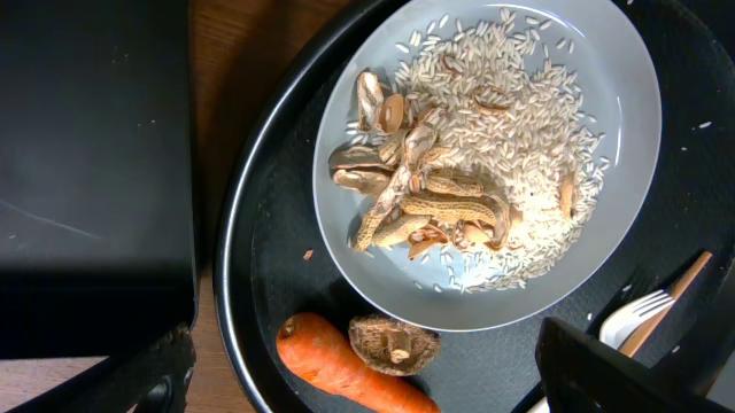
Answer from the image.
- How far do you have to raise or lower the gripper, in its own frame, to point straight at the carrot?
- 8.9 cm down
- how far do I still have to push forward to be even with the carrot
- 7.3 cm
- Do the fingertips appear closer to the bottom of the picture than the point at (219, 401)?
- no
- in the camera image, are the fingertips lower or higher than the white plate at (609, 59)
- lower
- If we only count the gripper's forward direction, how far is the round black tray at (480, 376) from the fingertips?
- 11.2 cm
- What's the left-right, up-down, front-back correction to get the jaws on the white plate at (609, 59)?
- 12.4 cm right / 5.7 cm up / 13.5 cm forward
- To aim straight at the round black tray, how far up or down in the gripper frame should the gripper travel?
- 15.0 cm down
